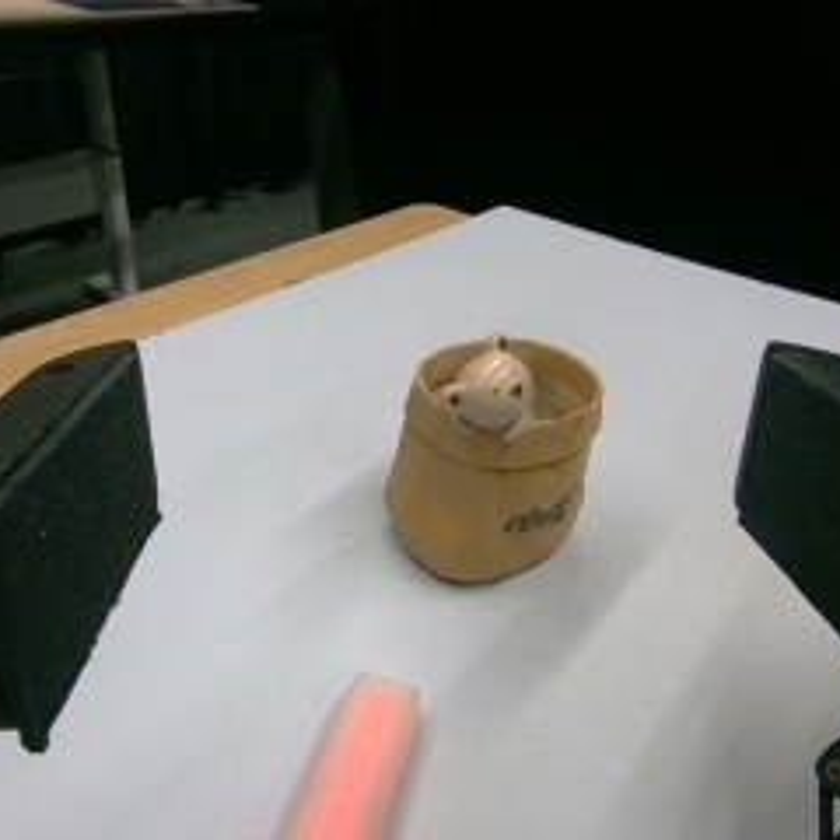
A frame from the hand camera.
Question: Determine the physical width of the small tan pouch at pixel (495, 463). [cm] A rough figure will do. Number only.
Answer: 7

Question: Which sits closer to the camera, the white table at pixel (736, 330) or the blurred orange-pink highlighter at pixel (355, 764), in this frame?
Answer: blurred orange-pink highlighter

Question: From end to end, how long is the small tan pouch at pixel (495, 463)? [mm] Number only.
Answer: 110

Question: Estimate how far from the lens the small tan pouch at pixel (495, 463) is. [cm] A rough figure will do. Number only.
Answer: 28

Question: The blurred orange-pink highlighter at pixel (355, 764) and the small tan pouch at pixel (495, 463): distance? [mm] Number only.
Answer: 114

